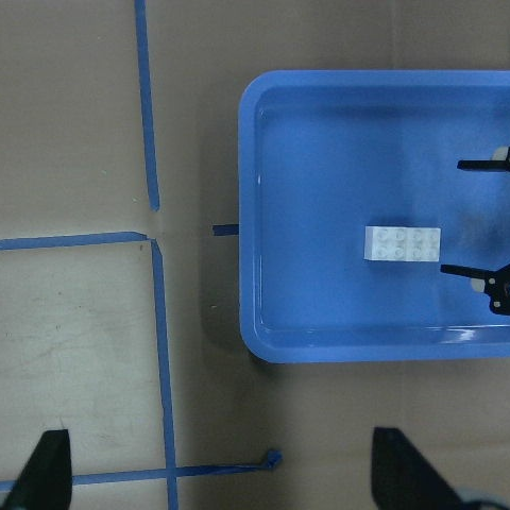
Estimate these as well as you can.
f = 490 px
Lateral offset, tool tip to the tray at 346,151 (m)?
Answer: Right: 0.144 m
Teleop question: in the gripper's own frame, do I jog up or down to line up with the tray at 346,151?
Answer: Up
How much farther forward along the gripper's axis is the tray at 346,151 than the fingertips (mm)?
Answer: 330 mm
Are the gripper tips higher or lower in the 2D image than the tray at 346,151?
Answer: Lower
